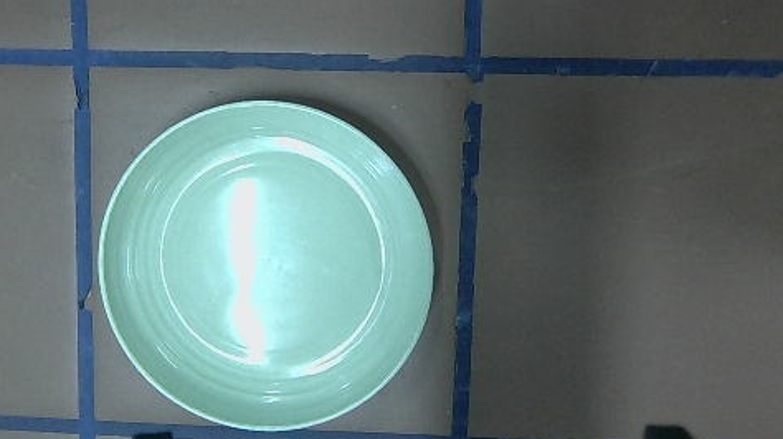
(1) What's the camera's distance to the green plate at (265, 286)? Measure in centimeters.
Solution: 48.3 cm
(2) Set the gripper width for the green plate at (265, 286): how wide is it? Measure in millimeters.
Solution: 207 mm
